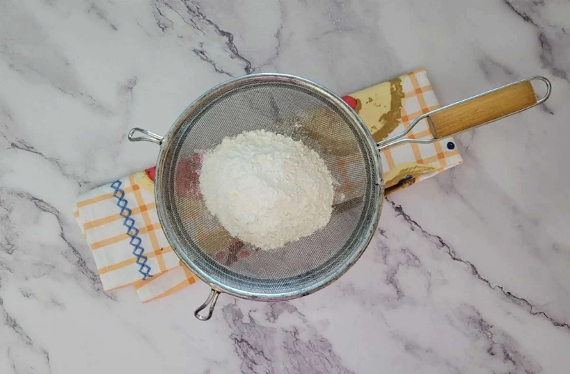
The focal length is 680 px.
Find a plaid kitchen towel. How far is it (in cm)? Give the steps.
Pixel: (149, 245)
Edge pixels: (94, 254), (436, 106)
Size in pixels = √((436 − 94)² + (254 − 106)²) = 373 px
Actual size ≈ 37.9 cm
Depth = focal length × actual size / size in pixels = 680 × 37.9 / 373 = 69.1 cm
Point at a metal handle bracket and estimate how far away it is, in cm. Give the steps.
Pixel: (415, 121)
Edge pixels: (376, 145), (550, 84)
Size in pixels = √((550 − 376)² + (145 − 84)²) = 184 px
Actual size ≈ 16.7 cm
Depth = focal length × actual size / size in pixels = 680 × 16.7 / 184 = 61.7 cm
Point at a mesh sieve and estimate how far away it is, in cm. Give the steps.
Pixel: (322, 137)
Edge pixels: (162, 228), (547, 82)
Size in pixels = √((547 − 162)² + (228 − 82)²) = 412 px
Actual size ≈ 40.1 cm
Depth = focal length × actual size / size in pixels = 680 × 40.1 / 412 = 66.2 cm
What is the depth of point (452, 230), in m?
0.727
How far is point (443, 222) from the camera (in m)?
0.726
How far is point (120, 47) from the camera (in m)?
0.716
